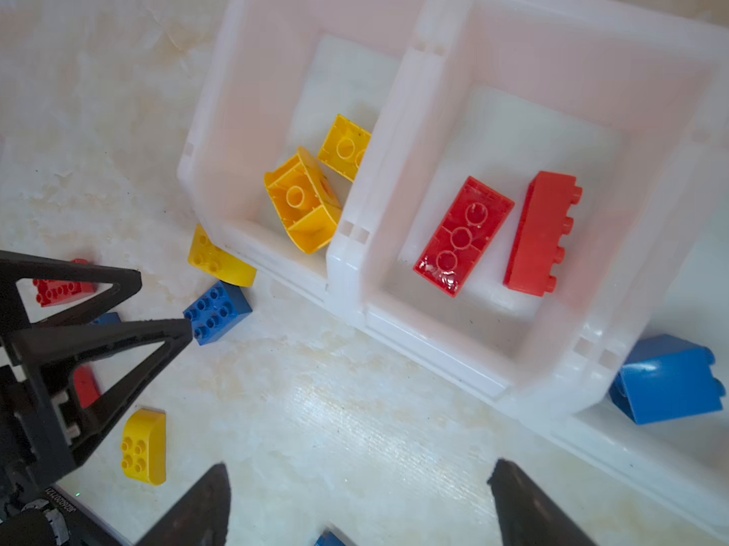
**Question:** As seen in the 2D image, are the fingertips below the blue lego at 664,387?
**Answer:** yes

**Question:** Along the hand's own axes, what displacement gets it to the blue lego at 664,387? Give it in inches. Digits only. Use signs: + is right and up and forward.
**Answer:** 6.2, -1.3, 2.8

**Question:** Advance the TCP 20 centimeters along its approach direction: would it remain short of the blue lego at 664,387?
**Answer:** no

